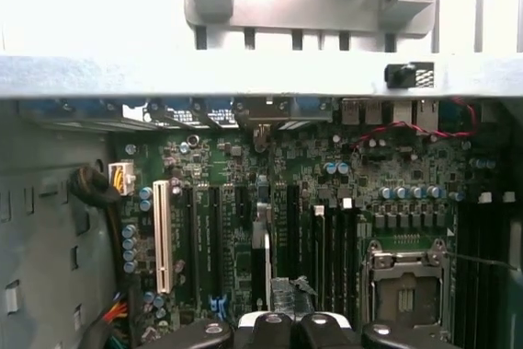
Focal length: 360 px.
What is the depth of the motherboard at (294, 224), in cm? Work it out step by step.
True size: about 27.1 cm
Edges: (122, 227), (456, 222)
Size in the image = sqrt((456 - 122)^2 + (227 - 222)^2) = 334 px
Distance from the camera = focal length * true size / size in the image = 360 * 27.1 / 334 = 29.2 cm
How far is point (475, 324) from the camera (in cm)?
30.9
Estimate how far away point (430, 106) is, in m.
0.264
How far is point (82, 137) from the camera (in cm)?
23.7
